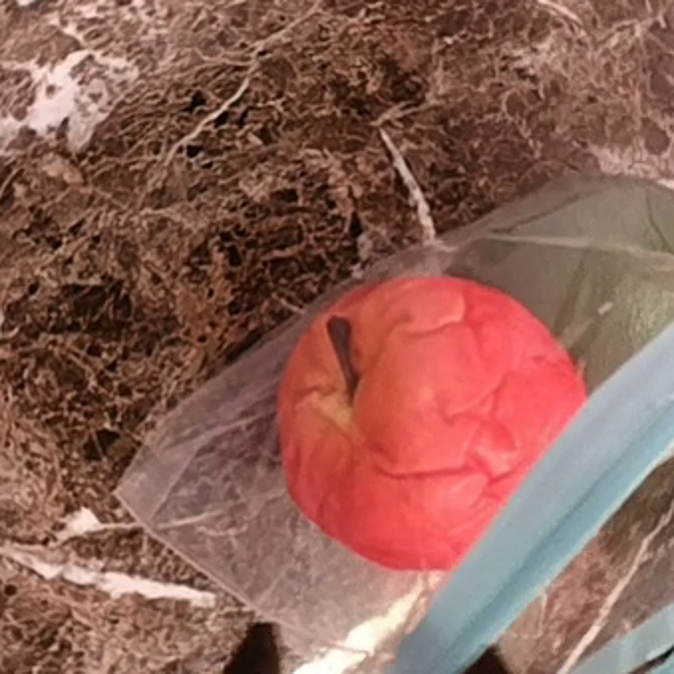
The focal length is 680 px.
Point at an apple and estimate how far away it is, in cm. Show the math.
Position in the image: (428, 388)
Edges: (320, 526), (502, 292)
Size in the image = √((502 - 320)² + (526 - 292)²) = 296 px
Physical size ≈ 5.7 cm
Depth = focal length · physical size / size in the image = 680 · 5.7 / 296 = 13.1 cm
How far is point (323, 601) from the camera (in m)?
0.181
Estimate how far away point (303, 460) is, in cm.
12.6
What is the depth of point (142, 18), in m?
0.179
